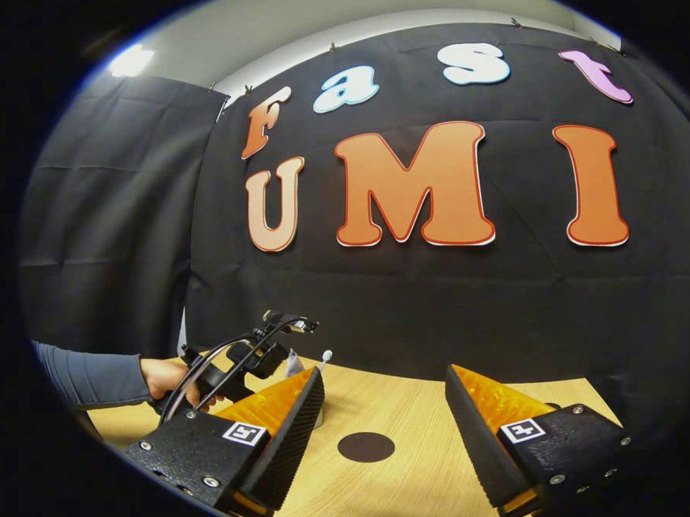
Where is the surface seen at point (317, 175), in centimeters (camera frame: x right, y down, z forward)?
(-8.0, -25.2, 63.7)

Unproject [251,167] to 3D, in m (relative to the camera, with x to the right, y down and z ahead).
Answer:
(-0.362, -0.384, 0.842)

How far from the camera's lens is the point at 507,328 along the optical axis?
0.41 metres

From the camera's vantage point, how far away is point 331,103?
634 millimetres

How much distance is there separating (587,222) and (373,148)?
49.5cm

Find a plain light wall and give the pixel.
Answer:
(316, 9)

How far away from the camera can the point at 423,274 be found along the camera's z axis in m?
0.49

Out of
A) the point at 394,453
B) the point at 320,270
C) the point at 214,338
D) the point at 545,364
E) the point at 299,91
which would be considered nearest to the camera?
the point at 394,453

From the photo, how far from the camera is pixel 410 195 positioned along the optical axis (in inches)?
19.13

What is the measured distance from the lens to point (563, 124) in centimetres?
28.0

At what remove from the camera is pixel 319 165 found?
0.63 m

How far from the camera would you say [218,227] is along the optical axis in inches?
35.70

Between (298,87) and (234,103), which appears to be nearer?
(298,87)

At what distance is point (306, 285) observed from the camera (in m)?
0.69

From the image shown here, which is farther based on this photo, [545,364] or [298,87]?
[298,87]

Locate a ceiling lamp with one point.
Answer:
[131, 60]

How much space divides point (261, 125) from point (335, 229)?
0.66 metres

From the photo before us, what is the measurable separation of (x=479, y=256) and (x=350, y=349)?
433mm

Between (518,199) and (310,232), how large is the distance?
0.50 m
